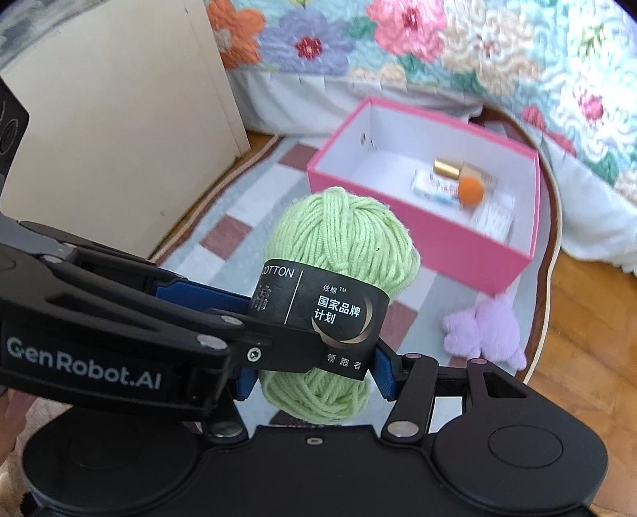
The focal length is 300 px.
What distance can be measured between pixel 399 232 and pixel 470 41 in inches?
14.52

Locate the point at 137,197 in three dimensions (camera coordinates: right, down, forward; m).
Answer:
(-0.267, -0.094, 0.378)

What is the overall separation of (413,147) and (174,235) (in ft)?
1.40

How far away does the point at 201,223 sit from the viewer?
1.518 ft

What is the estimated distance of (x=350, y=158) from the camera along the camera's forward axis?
17.86 inches

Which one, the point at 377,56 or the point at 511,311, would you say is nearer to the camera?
the point at 511,311

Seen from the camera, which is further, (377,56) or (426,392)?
(377,56)

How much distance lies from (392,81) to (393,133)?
9.9cm

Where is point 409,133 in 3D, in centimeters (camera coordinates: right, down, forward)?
(14.8, -20.5, 44.2)

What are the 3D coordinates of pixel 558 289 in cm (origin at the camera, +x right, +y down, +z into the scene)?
(36.5, 4.0, 34.3)

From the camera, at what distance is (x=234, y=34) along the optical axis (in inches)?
15.54

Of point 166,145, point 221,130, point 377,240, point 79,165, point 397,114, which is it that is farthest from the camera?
point 221,130

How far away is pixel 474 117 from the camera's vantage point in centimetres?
44.7

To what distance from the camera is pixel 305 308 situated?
0.11 meters

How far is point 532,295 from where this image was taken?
340 millimetres

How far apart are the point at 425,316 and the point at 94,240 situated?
46.0 cm

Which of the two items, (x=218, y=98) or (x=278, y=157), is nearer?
(x=218, y=98)

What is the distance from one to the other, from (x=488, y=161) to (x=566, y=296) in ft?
0.79

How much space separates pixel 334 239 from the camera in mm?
119

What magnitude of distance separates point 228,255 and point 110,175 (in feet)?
0.70

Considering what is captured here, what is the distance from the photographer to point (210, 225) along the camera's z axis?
0.46 metres

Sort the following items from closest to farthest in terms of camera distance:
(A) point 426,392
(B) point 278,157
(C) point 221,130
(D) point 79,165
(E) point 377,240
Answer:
(A) point 426,392, (E) point 377,240, (D) point 79,165, (C) point 221,130, (B) point 278,157

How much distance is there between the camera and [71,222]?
0.953 feet
